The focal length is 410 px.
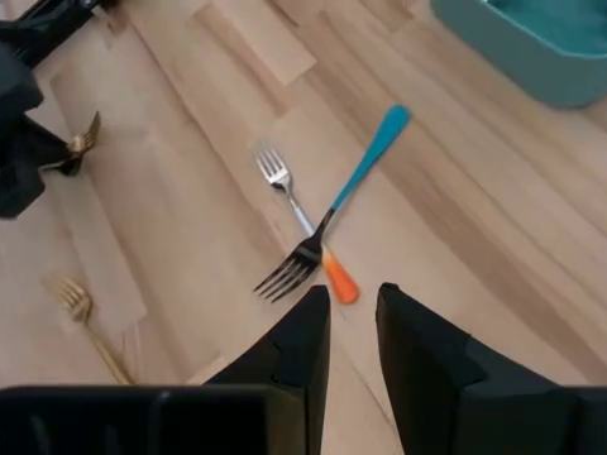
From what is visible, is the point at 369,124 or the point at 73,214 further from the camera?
the point at 73,214

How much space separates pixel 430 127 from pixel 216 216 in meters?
0.210

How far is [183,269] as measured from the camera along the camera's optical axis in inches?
15.26

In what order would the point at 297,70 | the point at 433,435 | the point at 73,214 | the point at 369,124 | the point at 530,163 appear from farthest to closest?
the point at 73,214 → the point at 297,70 → the point at 369,124 → the point at 530,163 → the point at 433,435

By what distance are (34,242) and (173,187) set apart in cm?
18.4

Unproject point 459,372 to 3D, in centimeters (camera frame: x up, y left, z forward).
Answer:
(-2.3, -2.5, 6.3)

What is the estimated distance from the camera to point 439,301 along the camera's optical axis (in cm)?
30.2

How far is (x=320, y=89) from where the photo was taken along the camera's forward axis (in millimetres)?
395

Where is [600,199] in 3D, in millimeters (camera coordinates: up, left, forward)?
(20, -213, 284)

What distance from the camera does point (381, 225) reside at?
335 mm

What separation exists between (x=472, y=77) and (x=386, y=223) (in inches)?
5.80

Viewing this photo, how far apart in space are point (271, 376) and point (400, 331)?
0.038 metres

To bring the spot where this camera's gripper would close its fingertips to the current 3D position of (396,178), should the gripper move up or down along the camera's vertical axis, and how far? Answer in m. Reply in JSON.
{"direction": "up", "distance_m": 0.060}

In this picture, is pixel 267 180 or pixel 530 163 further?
pixel 267 180

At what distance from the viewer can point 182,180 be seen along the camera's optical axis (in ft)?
1.377

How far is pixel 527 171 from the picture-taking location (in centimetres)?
30.7

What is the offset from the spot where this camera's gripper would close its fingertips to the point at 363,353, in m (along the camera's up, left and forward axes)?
(-0.077, -0.032, 0.201)

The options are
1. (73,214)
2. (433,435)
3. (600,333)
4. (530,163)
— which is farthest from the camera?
(73,214)

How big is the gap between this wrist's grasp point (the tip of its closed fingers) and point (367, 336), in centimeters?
21.6

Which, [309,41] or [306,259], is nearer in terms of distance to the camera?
[306,259]

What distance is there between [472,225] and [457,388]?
0.270 meters

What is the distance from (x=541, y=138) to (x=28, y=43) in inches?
24.41

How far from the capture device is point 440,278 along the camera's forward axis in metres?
0.306

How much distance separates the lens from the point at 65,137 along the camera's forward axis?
0.501 meters

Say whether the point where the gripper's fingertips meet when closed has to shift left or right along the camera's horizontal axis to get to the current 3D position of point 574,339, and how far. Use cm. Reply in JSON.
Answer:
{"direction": "right", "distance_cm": 16.7}

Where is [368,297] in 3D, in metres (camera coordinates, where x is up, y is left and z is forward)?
(-0.055, -0.051, 0.321)

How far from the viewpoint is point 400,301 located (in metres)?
0.095
